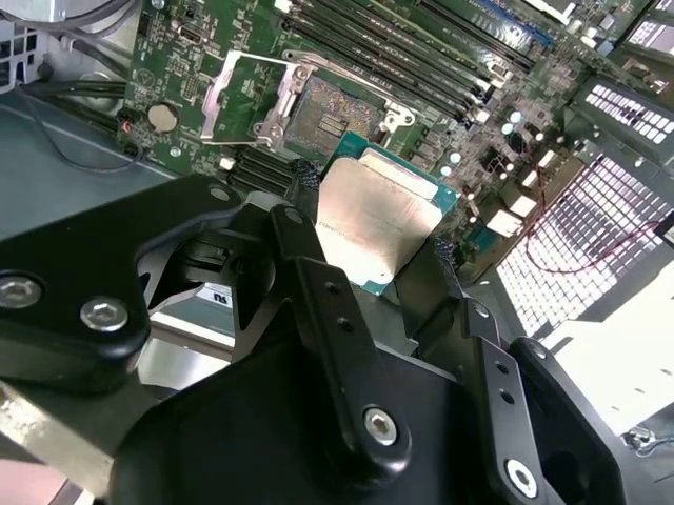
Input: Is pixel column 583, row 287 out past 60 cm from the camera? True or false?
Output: False.
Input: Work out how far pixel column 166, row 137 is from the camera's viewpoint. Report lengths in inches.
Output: ~12.4 in.
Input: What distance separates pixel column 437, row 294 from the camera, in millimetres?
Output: ~132 mm.
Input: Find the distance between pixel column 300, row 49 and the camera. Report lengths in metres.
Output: ~0.277 m.
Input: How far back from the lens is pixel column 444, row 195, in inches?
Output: ~5.7 in.
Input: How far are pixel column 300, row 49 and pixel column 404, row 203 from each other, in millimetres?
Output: ~186 mm.
